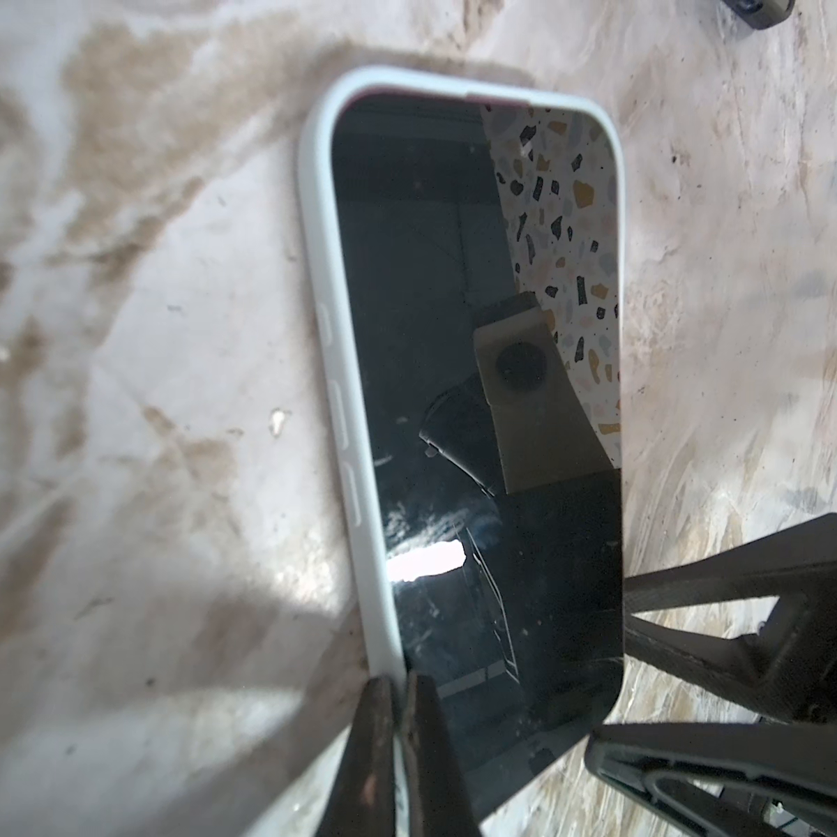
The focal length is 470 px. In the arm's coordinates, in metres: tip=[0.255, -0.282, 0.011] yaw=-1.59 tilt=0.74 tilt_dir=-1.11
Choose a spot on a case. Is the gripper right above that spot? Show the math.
Case: pixel (324, 290)
Where the gripper would land: (371, 688)
Gap right in the picture ~ -0.011 m
Gap up in the picture ~ 0.076 m
Picture right, in the arm's axes = (cos(yaw), sin(yaw)) = (cos(-1.59), sin(-1.59)) = (-0.019, -1.000)
Picture up, in the arm's axes = (-sin(yaw), cos(yaw)) = (1.000, -0.019)
Move = gap right * picture right + gap up * picture up = -0.011 * (-0.019, -1.000) + 0.076 * (1.000, -0.019) = (0.076, 0.010) m
Target = tip + move = (0.255, -0.282) + (0.076, 0.010) = (0.331, -0.272) m
Distance to move = sqrt(0.076**2 + 0.010**2) = 0.077 m
Lined up (within 0.02 m)? 0.077 >= 0.02, so no
